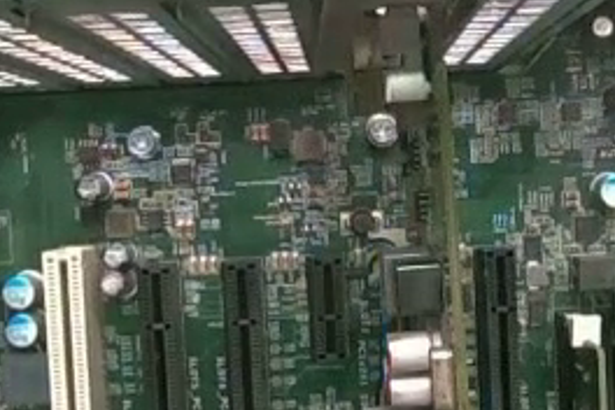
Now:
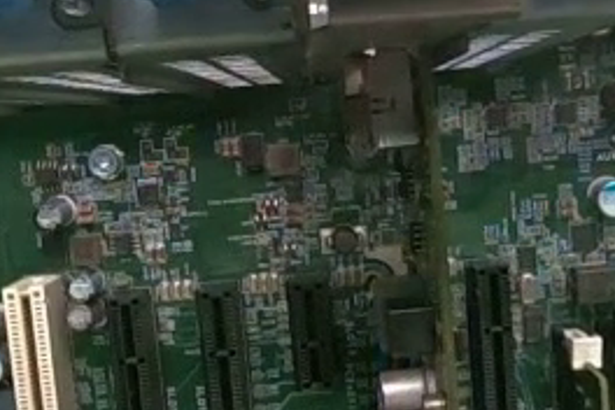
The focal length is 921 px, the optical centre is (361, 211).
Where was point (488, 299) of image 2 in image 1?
[494, 280]
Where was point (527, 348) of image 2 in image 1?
[531, 332]
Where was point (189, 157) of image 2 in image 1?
[221, 141]
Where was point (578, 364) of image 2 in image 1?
[578, 342]
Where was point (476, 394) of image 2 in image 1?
[481, 373]
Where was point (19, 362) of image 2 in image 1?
[54, 322]
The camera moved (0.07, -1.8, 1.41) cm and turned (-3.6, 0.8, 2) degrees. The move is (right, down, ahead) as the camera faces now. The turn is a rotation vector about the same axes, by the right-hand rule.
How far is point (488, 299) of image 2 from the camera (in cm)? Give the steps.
Match in image 1: (494, 280)
Lens distortion: small
With the camera's turn undone = (494, 280) rotated by (3.6, -0.8, -2) degrees = (482, 218)
Disparity in y = 218 − 299 = -81 px
Pixels from centre = 218 − 211 = 7 px
Depth = (focal length × move down − pixels from centre × move ahead) ÷ disparity = (921 × (-1.8) − 7 × 1.41) ÷ (-81) = (-1657.8 − 9.87) ÷ (-81) = -1667.67 ÷ (-81) = 20.6 cm
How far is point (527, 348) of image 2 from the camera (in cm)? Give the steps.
Match in image 1: (531, 332)
Lens distortion: small
With the camera's turn undone = (531, 332) rotated by (3.6, -0.8, -2) degrees = (520, 268)
Disparity in y = 268 − 348 = -80 px
Pixels from centre = 268 − 211 = 57 px
Depth = (focal length × move down − pixels from centre × move ahead) ÷ disparity = (921 × (-1.8) − 57 × 1.41) ÷ (-80) = (-1657.8 − 80.37) ÷ (-80) = -1738.17 ÷ (-80) = 21.7 cm
